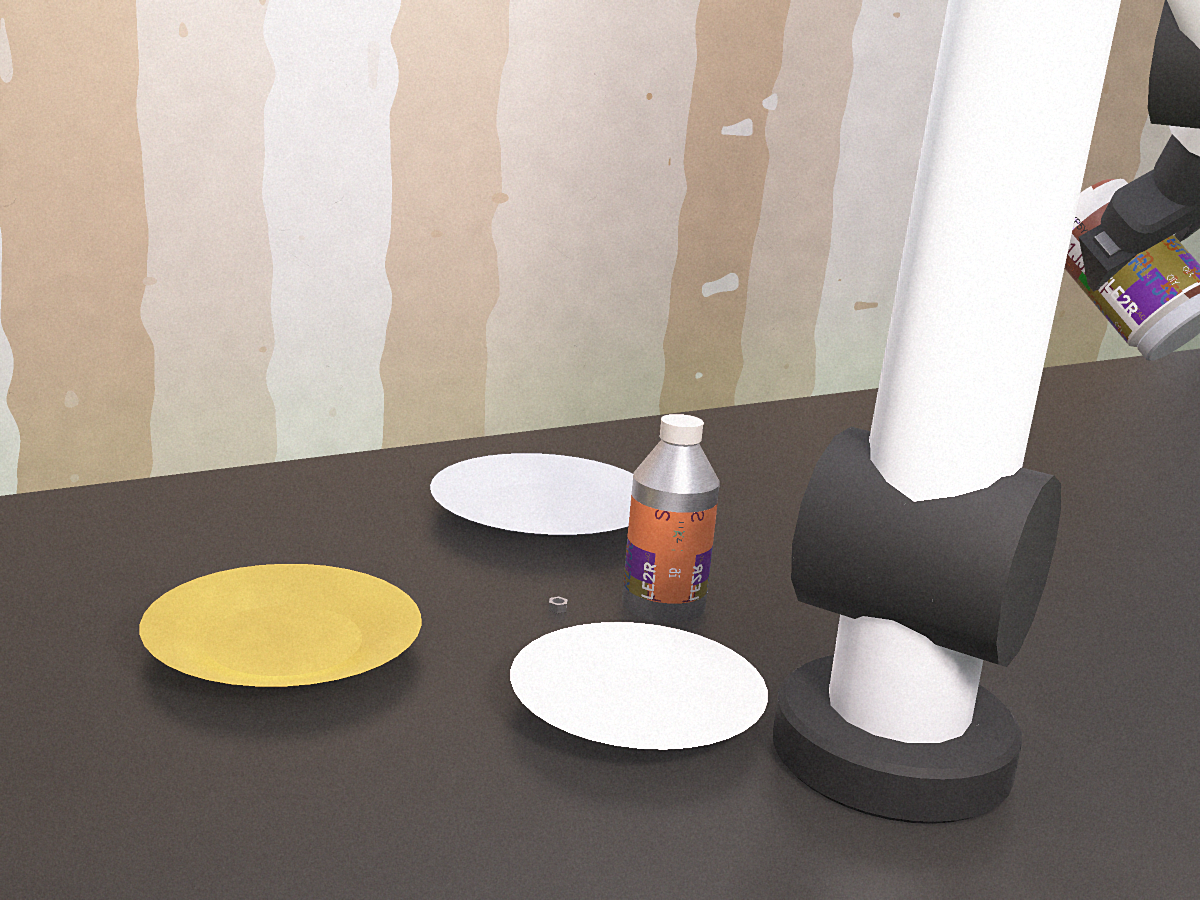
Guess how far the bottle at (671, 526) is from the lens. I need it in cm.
91.3 cm
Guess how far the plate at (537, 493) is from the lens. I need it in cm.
115.4 cm
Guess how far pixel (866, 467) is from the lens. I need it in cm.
71.8 cm
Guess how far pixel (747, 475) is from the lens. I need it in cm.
125.7 cm
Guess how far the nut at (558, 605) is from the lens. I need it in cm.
93.4 cm
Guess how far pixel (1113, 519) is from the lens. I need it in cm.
121.9 cm
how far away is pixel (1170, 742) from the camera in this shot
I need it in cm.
82.8 cm
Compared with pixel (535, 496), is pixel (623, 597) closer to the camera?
yes
